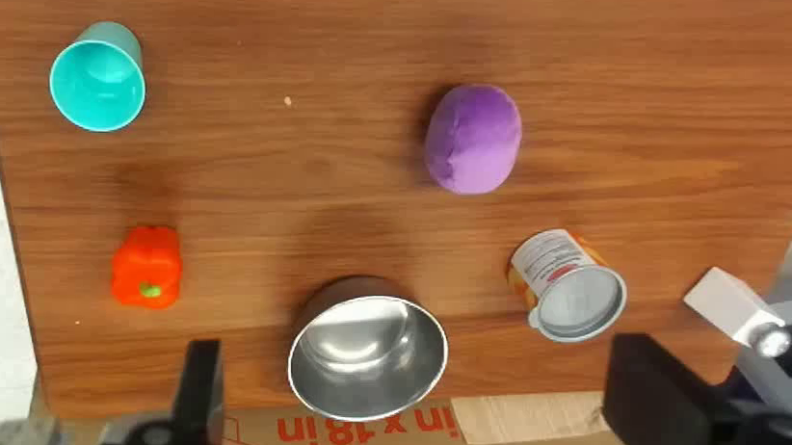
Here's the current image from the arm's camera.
Does the purple ball have a width larger than 1 inch? Answer: yep
How far does the white shaker extend at its longest in inches? Answer: about 3.4 inches
dist the white shaker near x=729, y=305 to the purple ball near x=474, y=139 in inches? Answer: about 12.1 inches
In terms of depth, which comes first from the camera: the cup or the pot? Answer: the cup
Is the orange-red pepper small enough across to fit a 3 inches opening? Answer: yep
